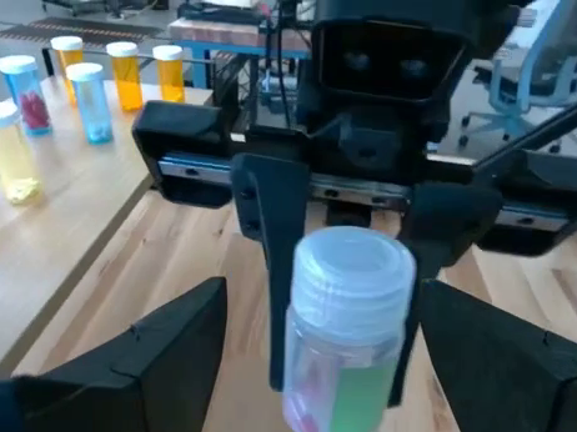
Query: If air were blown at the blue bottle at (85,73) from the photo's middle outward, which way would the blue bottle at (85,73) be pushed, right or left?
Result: left
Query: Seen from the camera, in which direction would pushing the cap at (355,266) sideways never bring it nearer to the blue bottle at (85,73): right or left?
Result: right
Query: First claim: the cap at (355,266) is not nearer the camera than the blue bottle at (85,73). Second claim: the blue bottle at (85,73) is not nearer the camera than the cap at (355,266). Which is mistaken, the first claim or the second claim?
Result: the first claim
